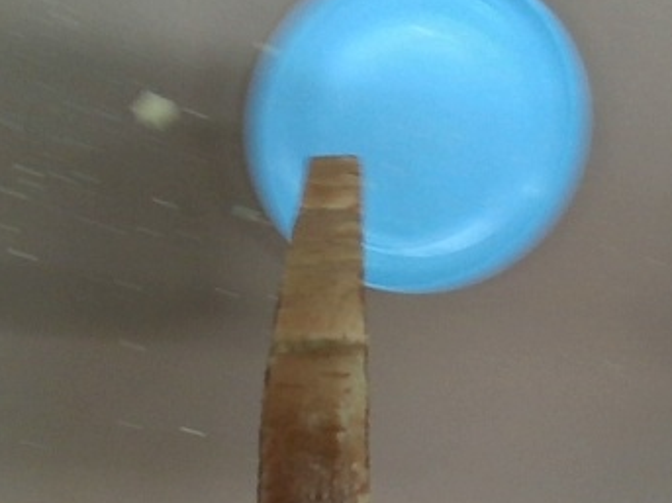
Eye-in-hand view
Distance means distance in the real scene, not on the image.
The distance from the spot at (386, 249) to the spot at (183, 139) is 5.6 inches.
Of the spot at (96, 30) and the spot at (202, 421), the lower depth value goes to the spot at (96, 30).
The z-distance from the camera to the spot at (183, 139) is 18.2 inches.
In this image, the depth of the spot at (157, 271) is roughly 19.3 inches.
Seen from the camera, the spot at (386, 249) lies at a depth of 19.4 inches.
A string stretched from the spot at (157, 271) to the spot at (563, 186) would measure 10.4 inches.
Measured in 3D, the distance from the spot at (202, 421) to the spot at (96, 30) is 10.5 inches.
